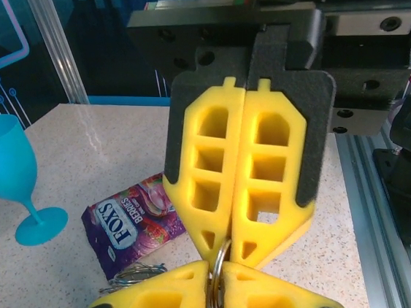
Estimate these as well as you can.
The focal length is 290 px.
(1) How far do the fingertips need to slide left or right to match up with the blue goblet at (x=10, y=165), in millimeters? Reply in plain English.
Solution: Something like 240 mm to the left.
(2) How far do the fingertips need to slide left or right to match up with the purple snack packet at (x=132, y=224), in millimeters? Reply in plain English.
Solution: Something like 113 mm to the left.
(3) Ignoring left-right and up-down, how far ahead of the fingers along the gripper's axis is the blue goblet at (x=10, y=165), in millimeters? Reply in plain English.
Solution: 224 mm.
(4) Would a 100 mm advance of the TCP along its approach vector fall short of the purple snack packet at (x=132, y=224)? Write 1 for yes and 0 for no.
Solution: 1
